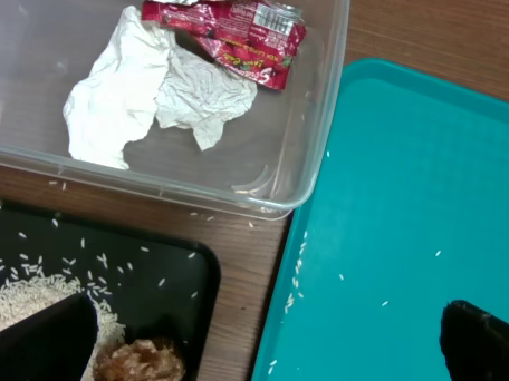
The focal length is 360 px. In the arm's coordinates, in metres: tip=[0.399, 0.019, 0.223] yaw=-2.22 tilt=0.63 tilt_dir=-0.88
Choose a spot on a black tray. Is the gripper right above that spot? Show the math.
Black tray: at (159, 311)
Spot straight below the gripper: (226, 263)
Offset right in the image ~ -0.055 m
Offset up in the image ~ -0.040 m
Image right, in the arm's axes = (cos(yaw), sin(yaw)) = (cos(-2.22), sin(-2.22)) = (-0.605, -0.797)
Image up, in the arm's axes = (-sin(yaw), cos(yaw)) = (0.797, -0.605)
Move = offset right * image right + offset up * image up = -0.055 * (-0.605, -0.797) + (-0.040) * (0.797, -0.605) = (0.001, 0.068) m
Target = tip + move = (0.399, 0.019) + (0.001, 0.068) = (0.400, 0.087) m
Length of the move = sqrt(0.001**2 + 0.068**2) = 0.068 m
Lined up (within 0.02 m)? 0.068 >= 0.02, so no
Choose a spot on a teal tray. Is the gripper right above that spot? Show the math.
Teal tray: at (451, 212)
Spot straight below the gripper: (226, 263)
Offset right in the image ~ 0.217 m
Offset up in the image ~ 0.049 m
Image right, in the arm's axes = (cos(yaw), sin(yaw)) = (cos(-2.22), sin(-2.22)) = (-0.605, -0.797)
Image up, in the arm's axes = (-sin(yaw), cos(yaw)) = (0.797, -0.605)
Move = offset right * image right + offset up * image up = 0.217 * (-0.605, -0.797) + 0.049 * (0.797, -0.605) = (-0.092, -0.203) m
Target = tip + move = (0.399, 0.019) + (-0.092, -0.203) = (0.307, -0.184) m
Length of the move = sqrt((-0.092)**2 + (-0.203)**2) = 0.223 m
Lined up (within 0.02 m)? 0.223 >= 0.02, so no
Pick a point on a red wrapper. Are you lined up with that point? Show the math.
Red wrapper: at (250, 30)
Spot straight below the gripper: (226, 263)
Offset right in the image ~ 0.014 m
Offset up in the image ~ 0.201 m
Image right, in the arm's axes = (cos(yaw), sin(yaw)) = (cos(-2.22), sin(-2.22)) = (-0.605, -0.797)
Image up, in the arm's axes = (-sin(yaw), cos(yaw)) = (0.797, -0.605)
Move = offset right * image right + offset up * image up = 0.014 * (-0.605, -0.797) + 0.201 * (0.797, -0.605) = (0.152, -0.133) m
Target = tip + move = (0.399, 0.019) + (0.152, -0.133) = (0.551, -0.114) m
Length of the move = sqrt(0.152**2 + (-0.133)**2) = 0.202 m
Lined up (within 0.02 m)? 0.202 >= 0.02, so no
